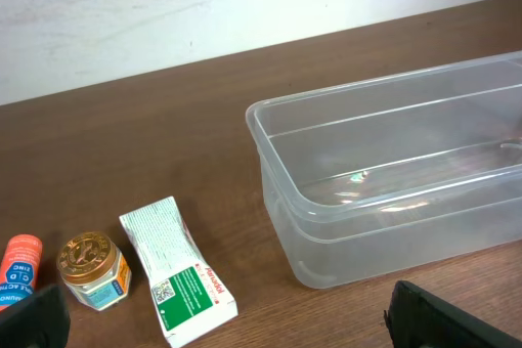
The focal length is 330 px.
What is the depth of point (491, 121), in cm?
33.5
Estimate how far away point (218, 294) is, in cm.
22.4
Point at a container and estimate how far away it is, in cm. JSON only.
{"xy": [408, 161], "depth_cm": 34.9}
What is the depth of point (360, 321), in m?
0.232
